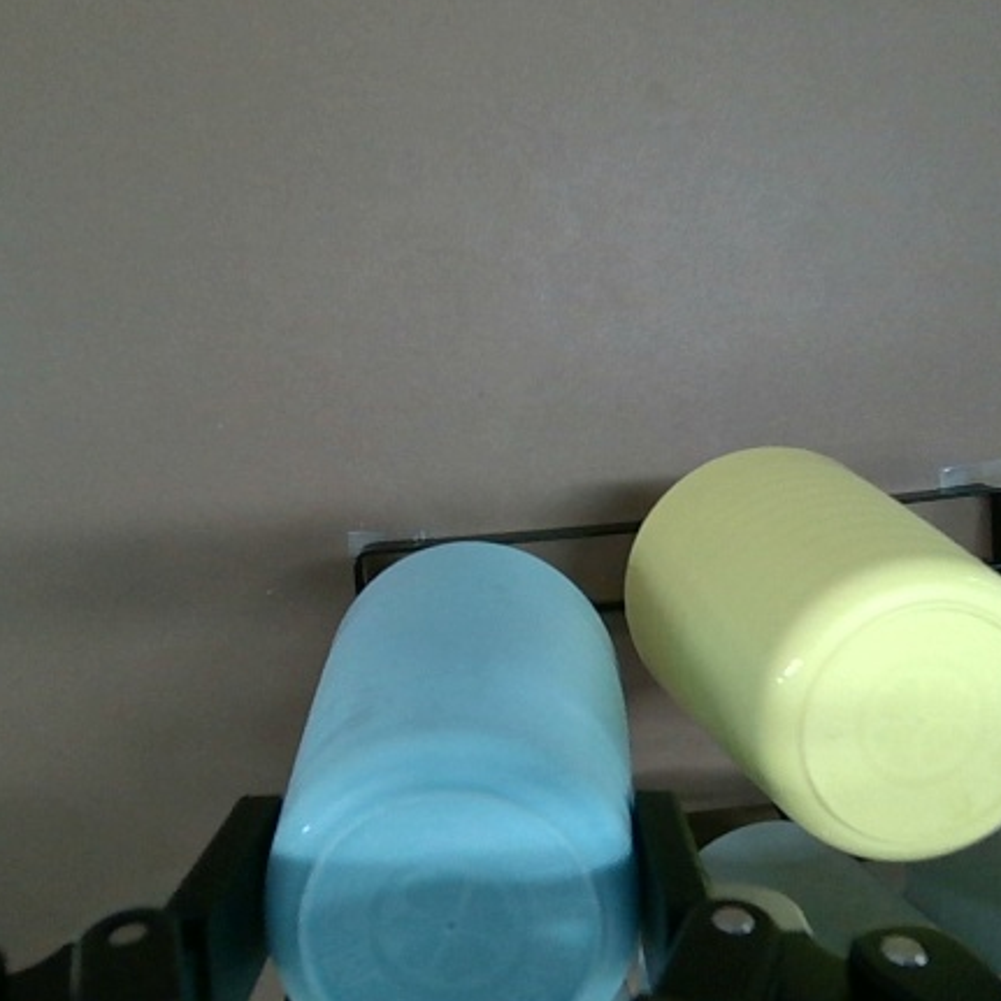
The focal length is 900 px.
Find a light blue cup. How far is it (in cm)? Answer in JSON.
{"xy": [454, 879], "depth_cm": 12.8}
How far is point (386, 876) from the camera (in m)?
0.13
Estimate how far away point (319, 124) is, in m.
0.29
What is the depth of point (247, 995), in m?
0.14
